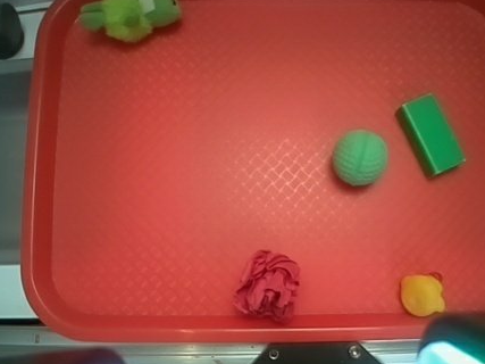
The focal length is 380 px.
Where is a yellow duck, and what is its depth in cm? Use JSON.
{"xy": [423, 292], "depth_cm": 28.5}
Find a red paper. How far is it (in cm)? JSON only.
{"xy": [268, 286], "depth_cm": 27.6}
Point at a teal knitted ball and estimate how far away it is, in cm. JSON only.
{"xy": [360, 157], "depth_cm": 28.2}
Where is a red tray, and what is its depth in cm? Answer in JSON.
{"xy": [279, 27], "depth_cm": 31.7}
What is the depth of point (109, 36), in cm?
31.6
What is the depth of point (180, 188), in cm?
30.4
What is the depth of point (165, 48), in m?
0.315
